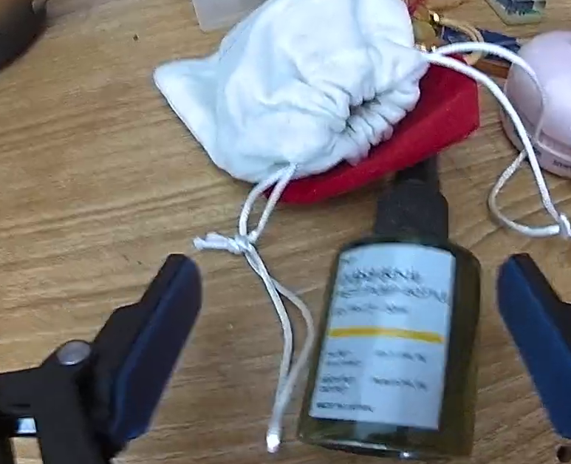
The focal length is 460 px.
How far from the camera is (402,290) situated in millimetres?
99

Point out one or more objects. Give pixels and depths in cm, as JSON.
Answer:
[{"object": "white pouch", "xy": [309, 85], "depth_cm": 13.0}]

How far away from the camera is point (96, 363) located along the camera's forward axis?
7.9cm

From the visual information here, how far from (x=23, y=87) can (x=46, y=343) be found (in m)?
0.15

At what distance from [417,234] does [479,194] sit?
0.06 meters

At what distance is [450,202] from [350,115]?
0.163ft

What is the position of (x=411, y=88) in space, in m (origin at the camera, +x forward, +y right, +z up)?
(0.134, 0.040, 0.045)

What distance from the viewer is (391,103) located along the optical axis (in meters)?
0.14

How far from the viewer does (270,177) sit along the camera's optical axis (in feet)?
0.48

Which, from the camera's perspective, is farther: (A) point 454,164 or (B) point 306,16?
(A) point 454,164

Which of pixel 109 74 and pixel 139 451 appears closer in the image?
pixel 139 451

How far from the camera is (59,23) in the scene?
9.64 inches

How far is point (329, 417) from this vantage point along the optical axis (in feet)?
0.30

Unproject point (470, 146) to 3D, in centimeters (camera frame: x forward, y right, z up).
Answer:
(16.7, 7.3, 3.2)

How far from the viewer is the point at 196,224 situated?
0.526 ft

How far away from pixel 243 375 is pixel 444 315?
64 mm

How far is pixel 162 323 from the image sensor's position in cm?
9.2

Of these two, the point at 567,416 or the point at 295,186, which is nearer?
the point at 567,416
